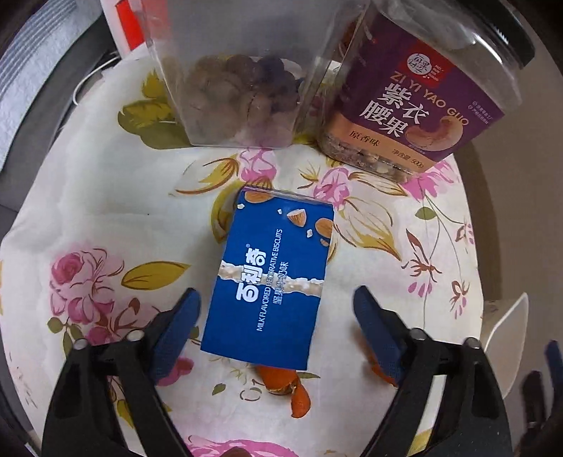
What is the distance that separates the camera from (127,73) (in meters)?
0.150

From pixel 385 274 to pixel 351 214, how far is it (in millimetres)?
51

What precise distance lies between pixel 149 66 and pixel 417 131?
0.253 m

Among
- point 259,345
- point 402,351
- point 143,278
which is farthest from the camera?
point 143,278

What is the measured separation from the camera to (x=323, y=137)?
0.469 ft

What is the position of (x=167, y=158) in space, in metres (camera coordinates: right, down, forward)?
(-0.083, -0.052, 0.139)

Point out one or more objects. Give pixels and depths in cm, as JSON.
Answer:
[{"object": "desk", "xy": [103, 210], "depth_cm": 12.9}, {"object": "flat blue cardboard biscuit box", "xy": [270, 282], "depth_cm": 10.6}]

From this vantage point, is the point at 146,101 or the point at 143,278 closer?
the point at 143,278

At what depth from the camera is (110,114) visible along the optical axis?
13.9 centimetres

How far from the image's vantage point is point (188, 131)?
0.128 metres

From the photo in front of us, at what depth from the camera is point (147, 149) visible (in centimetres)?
13.8

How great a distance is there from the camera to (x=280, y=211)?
12.0 centimetres

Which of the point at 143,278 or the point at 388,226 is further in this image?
the point at 388,226

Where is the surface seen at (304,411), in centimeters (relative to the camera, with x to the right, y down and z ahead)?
(1.5, 11.3, 9.9)

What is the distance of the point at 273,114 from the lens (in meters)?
0.126

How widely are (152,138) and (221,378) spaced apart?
0.604 feet

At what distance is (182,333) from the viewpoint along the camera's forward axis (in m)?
0.083

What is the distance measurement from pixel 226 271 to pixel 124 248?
8.7 cm
